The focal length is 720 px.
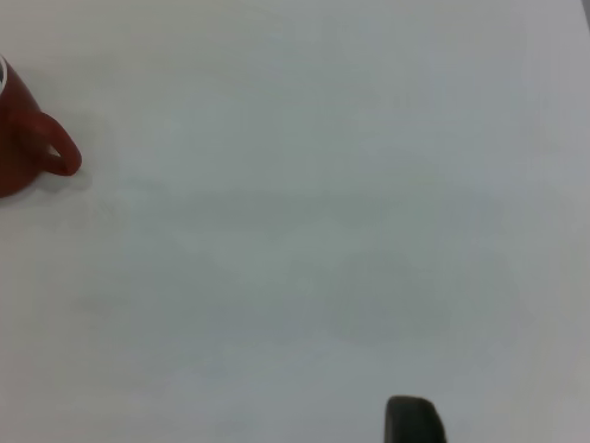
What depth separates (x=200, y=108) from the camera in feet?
1.944

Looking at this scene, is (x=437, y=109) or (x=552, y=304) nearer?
(x=552, y=304)

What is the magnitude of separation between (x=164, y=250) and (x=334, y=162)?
150 millimetres

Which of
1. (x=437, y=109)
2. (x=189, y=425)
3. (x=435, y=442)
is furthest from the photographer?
(x=437, y=109)

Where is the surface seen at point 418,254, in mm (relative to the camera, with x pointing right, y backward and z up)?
(90, -530, -24)

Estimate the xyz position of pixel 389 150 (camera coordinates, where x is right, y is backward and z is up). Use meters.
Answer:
(0.075, -0.577, 0.056)

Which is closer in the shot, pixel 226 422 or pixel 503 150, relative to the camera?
pixel 226 422

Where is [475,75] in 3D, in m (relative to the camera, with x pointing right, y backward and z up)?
(0.151, -0.619, 0.122)

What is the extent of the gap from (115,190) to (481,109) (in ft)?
0.986

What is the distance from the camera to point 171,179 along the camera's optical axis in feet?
1.826

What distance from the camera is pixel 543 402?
47.8 cm

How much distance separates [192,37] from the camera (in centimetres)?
63.2

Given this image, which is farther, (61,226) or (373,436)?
(61,226)

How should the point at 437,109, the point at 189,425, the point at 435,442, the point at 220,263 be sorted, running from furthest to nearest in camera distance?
the point at 437,109
the point at 220,263
the point at 189,425
the point at 435,442

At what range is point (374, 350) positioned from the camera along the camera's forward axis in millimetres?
491

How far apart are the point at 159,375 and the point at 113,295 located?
0.229 feet

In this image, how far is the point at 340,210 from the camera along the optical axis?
1.795ft

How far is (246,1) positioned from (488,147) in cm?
25.1

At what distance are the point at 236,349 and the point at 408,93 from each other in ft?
0.864

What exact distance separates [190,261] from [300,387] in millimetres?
122

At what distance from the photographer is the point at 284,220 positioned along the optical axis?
0.541 m

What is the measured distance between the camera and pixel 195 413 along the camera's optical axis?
46.5cm

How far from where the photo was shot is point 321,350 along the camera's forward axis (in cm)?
49.0
